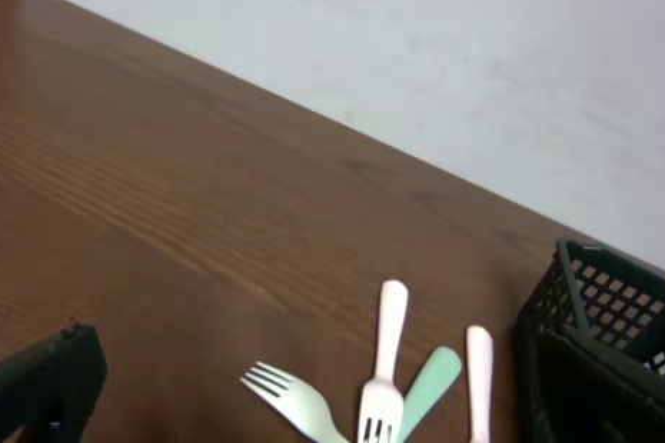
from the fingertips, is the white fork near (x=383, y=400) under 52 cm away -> yes
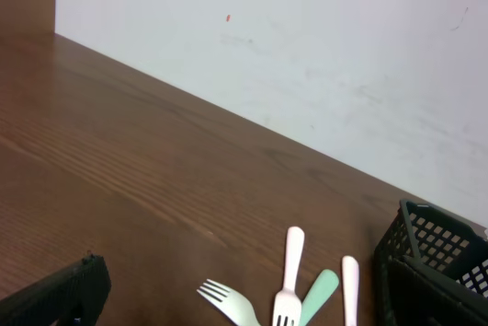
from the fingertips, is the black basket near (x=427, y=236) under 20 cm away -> no
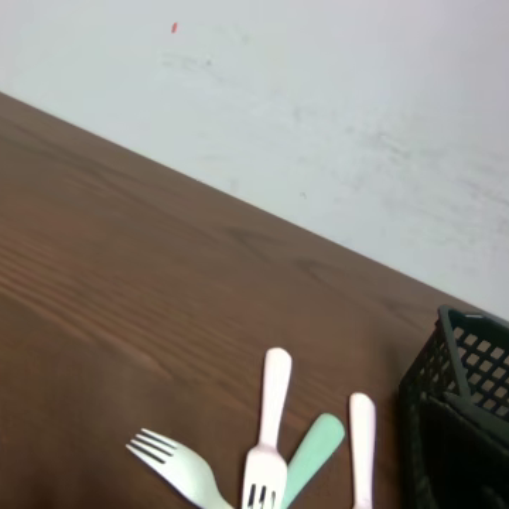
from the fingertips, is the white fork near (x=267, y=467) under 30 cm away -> yes
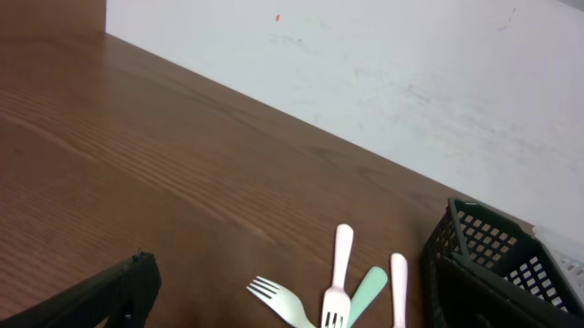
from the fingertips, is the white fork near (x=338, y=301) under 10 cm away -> no
